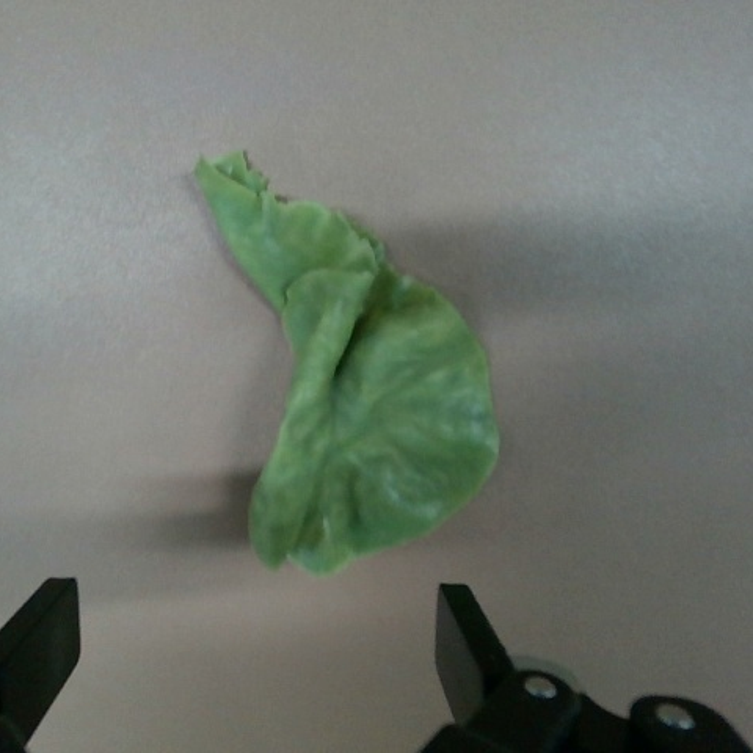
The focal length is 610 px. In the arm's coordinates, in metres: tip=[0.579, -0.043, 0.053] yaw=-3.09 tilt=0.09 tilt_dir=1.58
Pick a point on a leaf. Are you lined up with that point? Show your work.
Leaf: pixel (369, 402)
Going straight down, the gripper lands at: (267, 539)
Gap right in the picture ≈ 0.036 m
Gap up in the picture ≈ 0.047 m
Picture right, in the arm's axes = (cos(yaw), sin(yaw)) = (cos(-3.09), sin(-3.09)) = (-0.999, -0.052)
Picture up, in the arm's axes = (-sin(yaw), cos(yaw)) = (0.052, -0.999)
Move = gap right · picture right + gap up · picture up = 0.036 · (-0.999, -0.052) + 0.047 · (0.052, -0.999) = (-0.034, -0.049) m
Goal = tip + move = (0.579, -0.043) + (-0.034, -0.049) = (0.545, -0.092) m
Length of the move = √((-0.034)² + (-0.049)²) = 0.060 m
Lined up (within 0.02 m)? 0.060 ≥ 0.02, so no
